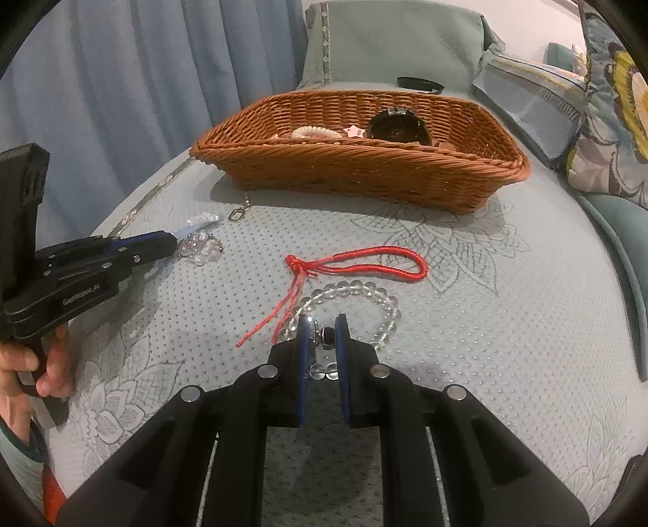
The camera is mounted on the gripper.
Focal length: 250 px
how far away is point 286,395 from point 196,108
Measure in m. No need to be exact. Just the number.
0.72

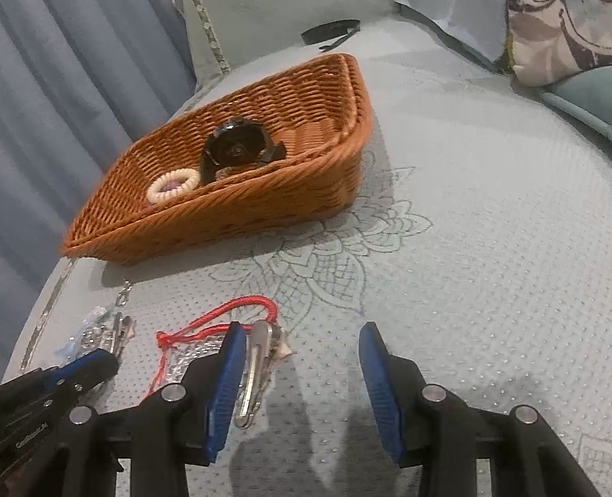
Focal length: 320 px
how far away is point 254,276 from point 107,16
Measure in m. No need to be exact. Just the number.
1.03

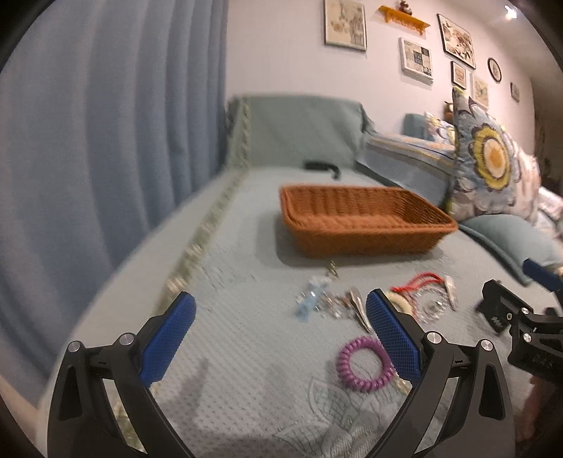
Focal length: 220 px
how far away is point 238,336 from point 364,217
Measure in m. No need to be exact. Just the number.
0.33

